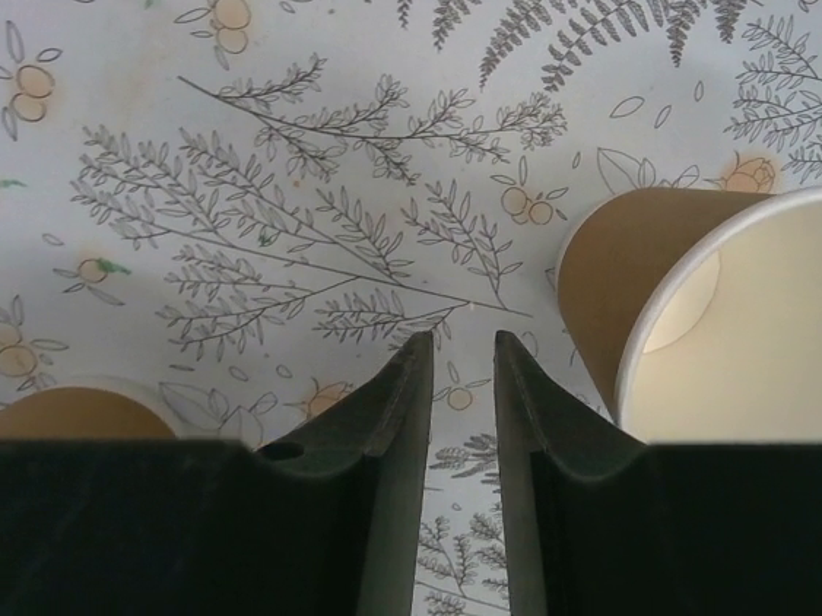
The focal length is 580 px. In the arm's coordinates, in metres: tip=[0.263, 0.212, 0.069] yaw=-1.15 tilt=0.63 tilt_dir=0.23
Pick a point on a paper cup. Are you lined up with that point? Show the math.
Paper cup: pixel (727, 316)
Where the gripper would land if it went straight down: (443, 285)
Offset right in the picture: about 0.099 m
Offset up in the picture: about -0.011 m
Picture right, in the arm's axes = (cos(yaw), sin(yaw)) = (cos(-1.15), sin(-1.15)) = (0.408, -0.913)
Picture up, in the arm's axes = (-sin(yaw), cos(yaw)) = (0.913, 0.408)
Move = offset right * picture right + offset up * picture up = 0.099 * (0.408, -0.913) + (-0.011) * (0.913, 0.408) = (0.030, -0.095) m
Target = tip + move = (0.263, 0.212) + (0.030, -0.095) = (0.293, 0.117) m
Distance to move = sqrt(0.030^2 + (-0.095)^2) = 0.100 m
Lined up (within 0.02 m)? 0.100 >= 0.02, so no
